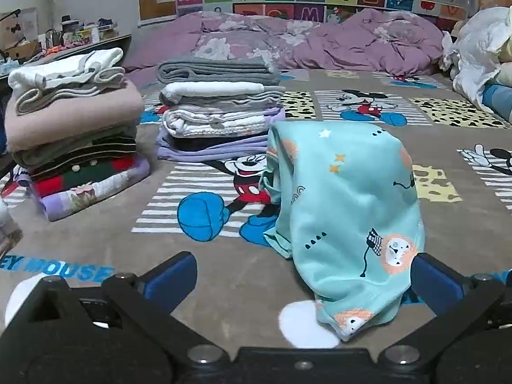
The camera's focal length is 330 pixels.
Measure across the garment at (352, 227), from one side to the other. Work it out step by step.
Actual size ~ 20.9 cm
Opposite edges: (264, 235), (421, 222)
Apparent size = sqrt((421 - 264)**2 + (235 - 222)**2) = 158 px
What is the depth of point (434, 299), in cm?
11.2
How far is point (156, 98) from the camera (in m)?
1.07
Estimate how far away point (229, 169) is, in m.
0.61
